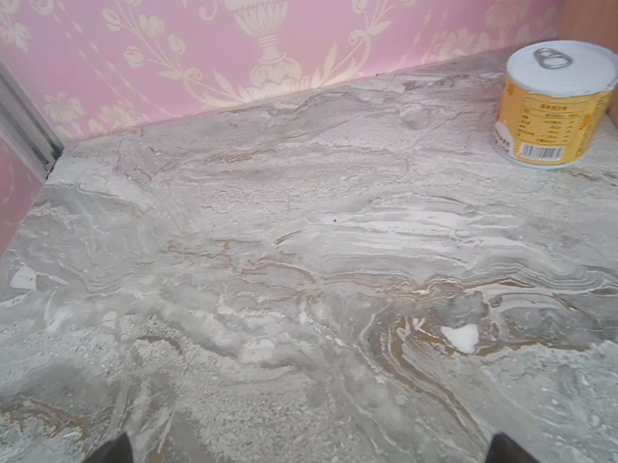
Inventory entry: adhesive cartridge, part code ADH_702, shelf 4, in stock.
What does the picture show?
The picture shows a yellow can on a grey marbled surface in front of a pink patterned wall.

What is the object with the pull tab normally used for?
It is normally used for storing preserved food or drink until it is opened.

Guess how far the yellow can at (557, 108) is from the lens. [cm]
26.3 cm

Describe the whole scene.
A yellow can with a pull-tab lid stands at the back right of a grey, marble-patterned surface with brown and white swirls. Behind it is a pink wall with a cream floral pattern. Two dark tips, likely parts of the gripper, show at the bottom edge, and there is a small white patch on the right side of the surface.

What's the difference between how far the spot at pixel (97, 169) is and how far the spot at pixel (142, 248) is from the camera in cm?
9.4 cm

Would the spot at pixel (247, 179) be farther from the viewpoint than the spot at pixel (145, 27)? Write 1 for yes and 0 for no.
0

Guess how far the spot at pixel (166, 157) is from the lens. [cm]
40.4 cm

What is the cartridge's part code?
The part code is ADH_702.

